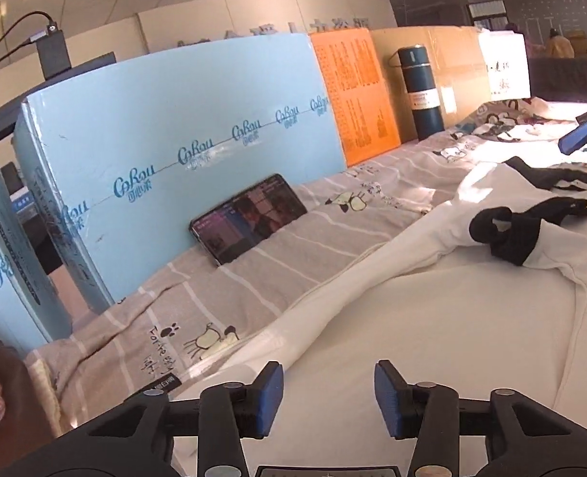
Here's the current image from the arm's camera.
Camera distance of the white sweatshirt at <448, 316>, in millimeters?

Maybe 204 millimeters.

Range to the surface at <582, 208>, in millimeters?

Around 223 millimeters.

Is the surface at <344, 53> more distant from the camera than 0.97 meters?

no

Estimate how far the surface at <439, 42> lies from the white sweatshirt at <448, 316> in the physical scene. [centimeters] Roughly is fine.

About 84 centimeters.

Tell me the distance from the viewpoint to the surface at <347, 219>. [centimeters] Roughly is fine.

Its depth is about 41 centimeters.

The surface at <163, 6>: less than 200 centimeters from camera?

no

